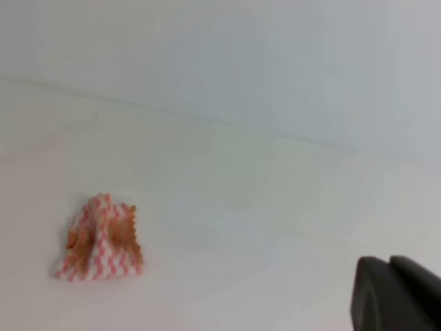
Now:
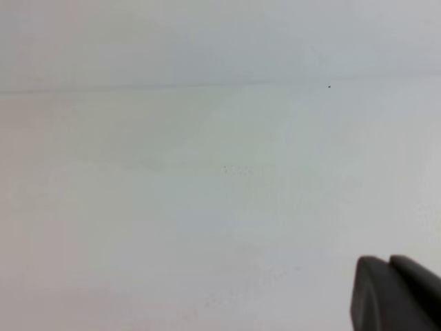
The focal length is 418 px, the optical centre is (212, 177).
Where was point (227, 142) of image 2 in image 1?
[349, 242]
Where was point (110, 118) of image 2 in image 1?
[256, 180]
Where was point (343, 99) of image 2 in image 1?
out of view
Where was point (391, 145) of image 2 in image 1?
out of view
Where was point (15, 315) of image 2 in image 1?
out of view
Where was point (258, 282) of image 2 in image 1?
out of view
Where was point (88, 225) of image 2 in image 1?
[222, 290]
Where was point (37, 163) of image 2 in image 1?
[194, 214]
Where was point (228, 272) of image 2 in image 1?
out of view
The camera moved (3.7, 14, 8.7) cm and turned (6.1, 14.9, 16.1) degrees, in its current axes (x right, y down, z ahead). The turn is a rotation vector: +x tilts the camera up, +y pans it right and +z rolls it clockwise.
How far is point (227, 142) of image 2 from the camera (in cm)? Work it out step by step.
In image 1: (349, 242)
Lens distortion: small
With the camera's turn undone = (349, 242) rotated by (-6.1, -14.9, -16.1) degrees = (256, 259)
Disparity in y = 259 - 142 = 117 px
Pixels from centre = 259 - 177 = 82 px
Depth = (focal length × move down - pixels from centre × move ahead) / disparity = (418 × 14 - 82 × 8.7) / 117 = (5852 - 713.4) / 117 = 5138.6 / 117 = 43.9 cm
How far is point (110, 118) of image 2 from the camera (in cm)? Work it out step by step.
In image 1: (256, 180)
Lens distortion: small
With the camera's turn undone = (256, 180) rotated by (-6.1, -14.9, -16.1) degrees = (153, 227)
Disparity in y = 227 - 118 = 109 px
Pixels from centre = 227 - 177 = 50 px
Depth = (focal length × move down - pixels from centre × move ahead) / disparity = (418 × 14 - 50 × 8.7) / 109 = (5852 - 435) / 109 = 5417 / 109 = 49.7 cm
